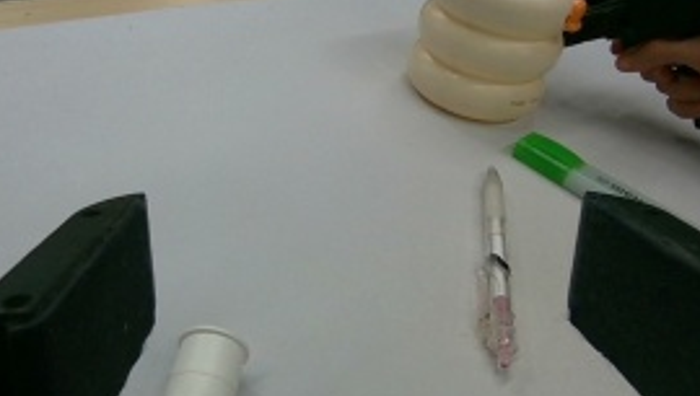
The distance between the lens and pixel column 605, row 135 is 16.9 in.
Relative to the camera, pixel column 693, row 40 sits at a depth of 15.0 in.
Looking at pixel column 410, row 239 and pixel column 685, row 115, what sits nearer the lens is pixel column 410, row 239.
The image puts pixel column 439, row 81 at a depth of 15.6 in.
